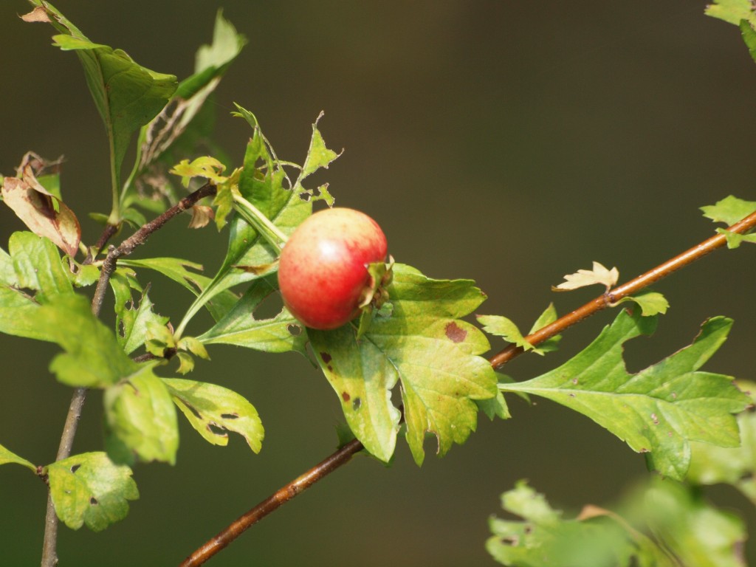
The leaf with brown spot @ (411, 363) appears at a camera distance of 129 millimetres.
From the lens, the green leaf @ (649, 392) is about 134 millimetres away.
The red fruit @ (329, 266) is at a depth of 117 millimetres.
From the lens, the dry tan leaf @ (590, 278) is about 135 millimetres away.
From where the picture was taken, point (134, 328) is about 137 millimetres away.
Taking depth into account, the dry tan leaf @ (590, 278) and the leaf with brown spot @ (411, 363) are 26 millimetres apart.
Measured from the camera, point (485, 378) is 127 millimetres away.
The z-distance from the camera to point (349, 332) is 128 millimetres.
